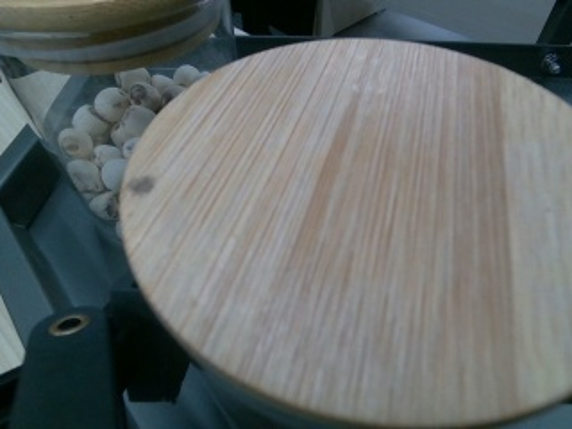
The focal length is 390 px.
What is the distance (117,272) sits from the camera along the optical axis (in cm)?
13.2

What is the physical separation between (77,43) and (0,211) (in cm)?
7.4

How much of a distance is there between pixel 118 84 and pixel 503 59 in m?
0.203

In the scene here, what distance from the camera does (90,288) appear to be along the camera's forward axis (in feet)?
0.422

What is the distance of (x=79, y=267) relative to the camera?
0.134 m

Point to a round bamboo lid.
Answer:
(394, 222)

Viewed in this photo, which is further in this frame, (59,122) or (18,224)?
(18,224)

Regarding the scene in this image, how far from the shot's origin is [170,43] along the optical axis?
90 millimetres

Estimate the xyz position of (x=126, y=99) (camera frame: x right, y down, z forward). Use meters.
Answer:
(-0.038, -0.028, 0.096)

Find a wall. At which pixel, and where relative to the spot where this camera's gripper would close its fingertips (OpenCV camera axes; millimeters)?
(0, 222), offset (-104, -4, 13)

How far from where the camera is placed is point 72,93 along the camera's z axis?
94 millimetres

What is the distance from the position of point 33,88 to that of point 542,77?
0.784 ft

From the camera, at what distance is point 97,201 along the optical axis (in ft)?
0.407

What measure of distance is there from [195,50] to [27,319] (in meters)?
0.081

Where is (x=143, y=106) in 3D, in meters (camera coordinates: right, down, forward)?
(-0.035, -0.027, 0.098)

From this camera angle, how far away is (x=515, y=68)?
20.9 cm

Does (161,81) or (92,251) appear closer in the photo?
(161,81)

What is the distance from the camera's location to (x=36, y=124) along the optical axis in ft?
0.349

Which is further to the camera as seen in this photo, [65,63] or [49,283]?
[49,283]
